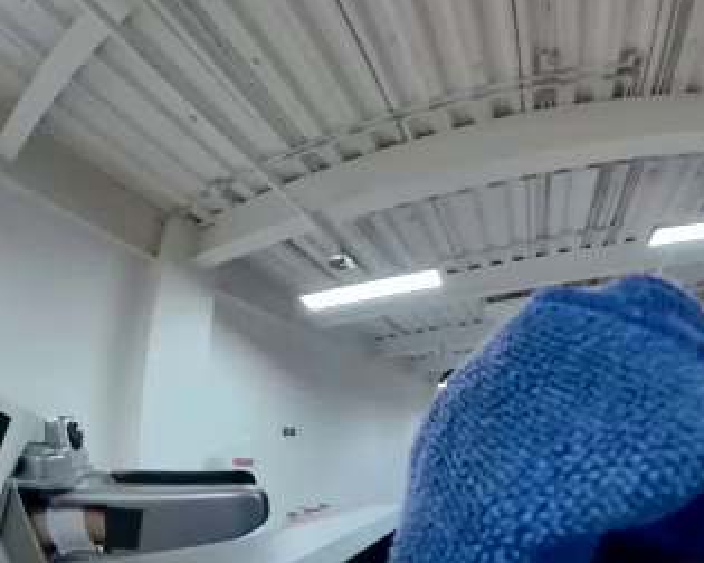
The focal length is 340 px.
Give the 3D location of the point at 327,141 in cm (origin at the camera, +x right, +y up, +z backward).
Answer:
(-17.4, 87.3, -214.2)

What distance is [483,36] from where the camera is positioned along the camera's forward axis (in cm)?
142.3

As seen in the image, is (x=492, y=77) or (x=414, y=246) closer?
(x=492, y=77)

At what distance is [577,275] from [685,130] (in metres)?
1.911

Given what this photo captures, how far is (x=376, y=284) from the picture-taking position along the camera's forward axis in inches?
132.01

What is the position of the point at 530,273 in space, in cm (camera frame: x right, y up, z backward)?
(180.9, 12.6, -314.2)

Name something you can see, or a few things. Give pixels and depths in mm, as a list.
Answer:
- blue cloth (568, 472): 46 mm

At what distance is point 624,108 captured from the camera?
1469mm

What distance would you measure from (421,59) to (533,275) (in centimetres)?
240.4

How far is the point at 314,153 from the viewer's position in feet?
7.338

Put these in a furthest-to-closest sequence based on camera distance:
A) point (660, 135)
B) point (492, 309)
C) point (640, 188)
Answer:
point (492, 309) > point (640, 188) > point (660, 135)

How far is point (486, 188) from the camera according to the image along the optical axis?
89.28 inches

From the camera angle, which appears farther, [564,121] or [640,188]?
[640,188]

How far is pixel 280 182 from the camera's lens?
236.1cm

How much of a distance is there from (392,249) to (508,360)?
2.989 meters

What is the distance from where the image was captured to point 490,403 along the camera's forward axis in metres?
0.061

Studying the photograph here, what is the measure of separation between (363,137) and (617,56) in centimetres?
153.1

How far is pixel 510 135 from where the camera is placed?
5.746ft
